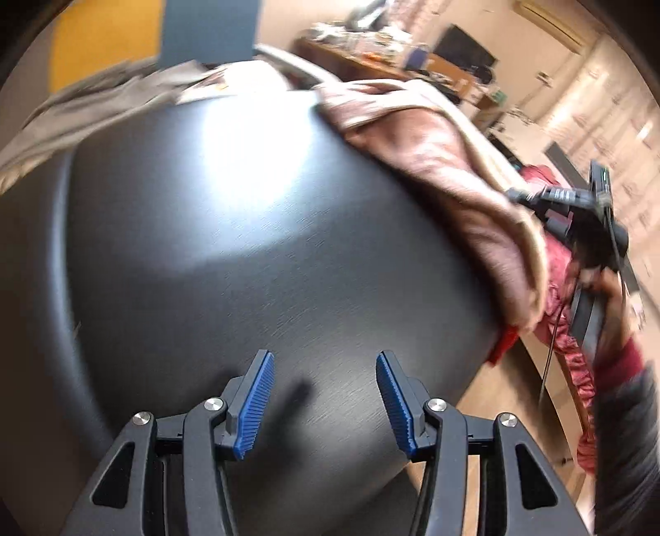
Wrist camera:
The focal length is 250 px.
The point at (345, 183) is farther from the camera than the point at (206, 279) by 10.5 centimeters.
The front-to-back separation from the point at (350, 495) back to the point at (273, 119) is 18.7 centimeters.
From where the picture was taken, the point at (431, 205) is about 32.2 centimeters away.
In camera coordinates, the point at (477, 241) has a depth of 27.1 centimeters.
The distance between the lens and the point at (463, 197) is 26.3 centimeters.
